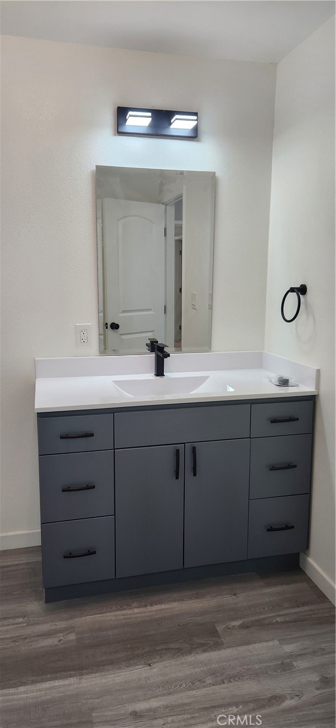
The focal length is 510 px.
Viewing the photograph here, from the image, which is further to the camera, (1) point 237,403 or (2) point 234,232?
(2) point 234,232

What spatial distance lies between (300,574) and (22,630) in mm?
1257

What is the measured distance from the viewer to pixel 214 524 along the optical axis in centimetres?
224

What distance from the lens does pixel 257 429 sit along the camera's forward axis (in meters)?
2.24

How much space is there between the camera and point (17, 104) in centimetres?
227

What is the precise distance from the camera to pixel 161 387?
249cm

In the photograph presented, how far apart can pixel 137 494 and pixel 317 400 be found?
891 millimetres

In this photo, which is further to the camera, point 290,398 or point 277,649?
point 290,398

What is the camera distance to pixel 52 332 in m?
2.48

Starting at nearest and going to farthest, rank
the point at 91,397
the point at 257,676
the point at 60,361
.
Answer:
the point at 257,676 → the point at 91,397 → the point at 60,361

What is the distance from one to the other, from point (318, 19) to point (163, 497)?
2.05 metres

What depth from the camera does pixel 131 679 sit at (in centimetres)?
176

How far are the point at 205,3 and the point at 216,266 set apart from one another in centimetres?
112

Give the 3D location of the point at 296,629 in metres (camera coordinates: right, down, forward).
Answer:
(0.50, 1.04, 2.02)

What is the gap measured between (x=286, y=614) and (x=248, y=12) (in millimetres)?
2415

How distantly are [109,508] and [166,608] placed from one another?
1.61 feet

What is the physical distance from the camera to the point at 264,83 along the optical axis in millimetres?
2561

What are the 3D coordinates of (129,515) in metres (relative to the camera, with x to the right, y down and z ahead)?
(-0.16, 0.63, 2.12)

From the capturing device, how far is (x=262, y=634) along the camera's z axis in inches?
78.3

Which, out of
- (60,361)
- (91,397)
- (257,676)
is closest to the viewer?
(257,676)

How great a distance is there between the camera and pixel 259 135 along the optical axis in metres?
2.60

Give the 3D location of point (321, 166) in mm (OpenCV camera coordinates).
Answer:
(647, -836, 2164)

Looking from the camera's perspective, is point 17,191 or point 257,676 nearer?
point 257,676
